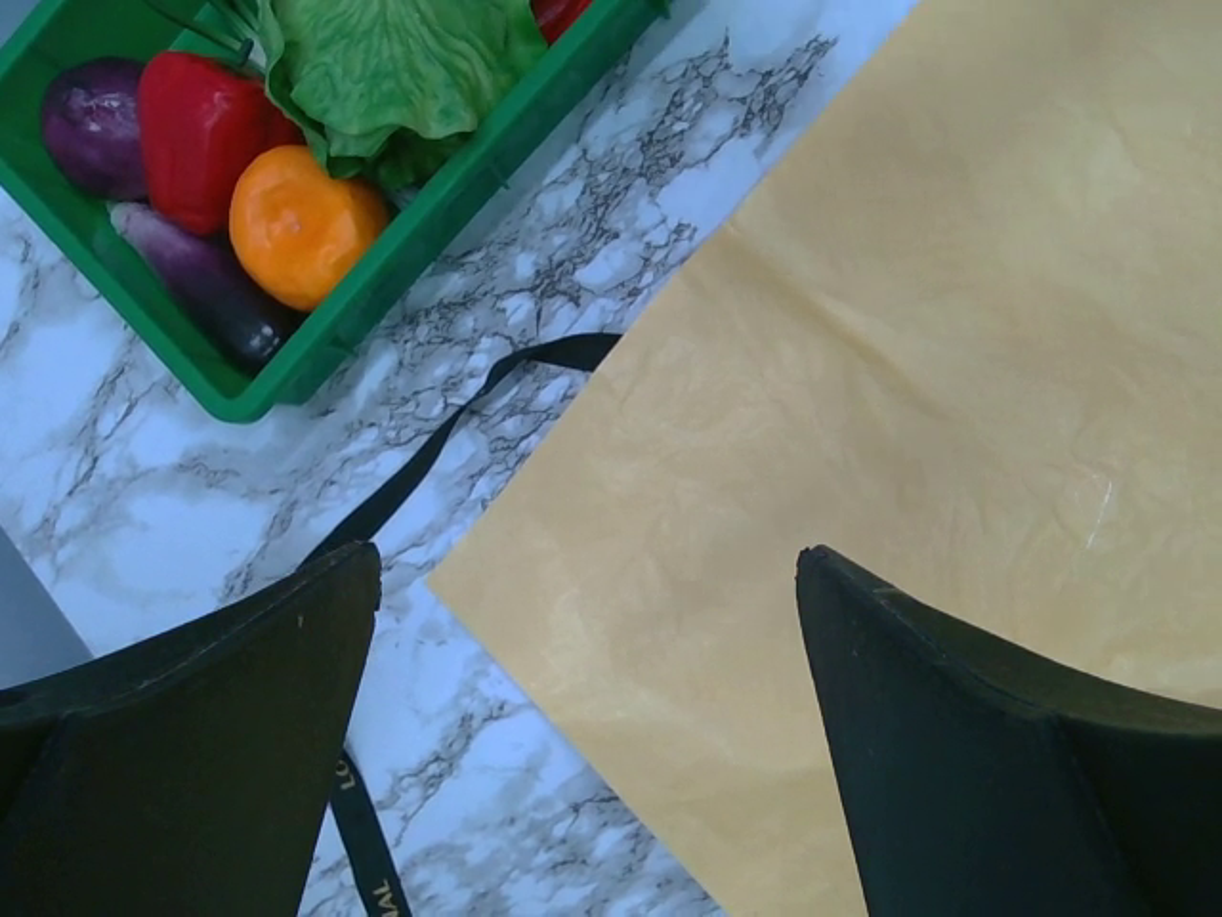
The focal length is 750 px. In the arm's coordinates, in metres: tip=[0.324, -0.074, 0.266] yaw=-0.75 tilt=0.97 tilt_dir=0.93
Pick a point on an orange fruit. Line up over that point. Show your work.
Orange fruit: at (302, 224)
Going straight down, the gripper lands at: (679, 545)
Offset right in the image ≈ -0.180 m
Offset up in the image ≈ 0.160 m
Image right, in the arm's axes = (cos(yaw), sin(yaw)) = (cos(-0.75), sin(-0.75)) = (0.732, -0.682)
Image up, in the arm's axes = (-sin(yaw), cos(yaw)) = (0.682, 0.732)
Move = offset right × image right + offset up × image up = -0.180 × (0.732, -0.682) + 0.160 × (0.682, 0.732) = (-0.023, 0.240) m
Goal = tip + move = (0.324, -0.074) + (-0.023, 0.240) = (0.301, 0.166) m
Distance to move = √((-0.023)² + 0.240²) = 0.241 m
Lined up before moving (within 0.02 m)? 0.241 ≥ 0.02, so no
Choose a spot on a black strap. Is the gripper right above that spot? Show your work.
Black strap: at (579, 352)
Going straight down, the gripper lands at: (679, 545)
Offset right in the image ≈ -0.053 m
Offset up in the image ≈ 0.104 m
Image right, in the arm's axes = (cos(yaw), sin(yaw)) = (cos(-0.75), sin(-0.75)) = (0.732, -0.682)
Image up, in the arm's axes = (-sin(yaw), cos(yaw)) = (0.682, 0.732)
Move = offset right × image right + offset up × image up = -0.053 × (0.732, -0.682) + 0.104 × (0.682, 0.732) = (0.032, 0.112) m
Goal = tip + move = (0.324, -0.074) + (0.032, 0.112) = (0.356, 0.038) m
Distance to move = √(0.032² + 0.112²) = 0.116 m
Lined up (within 0.02 m)? 0.116 ≥ 0.02, so no
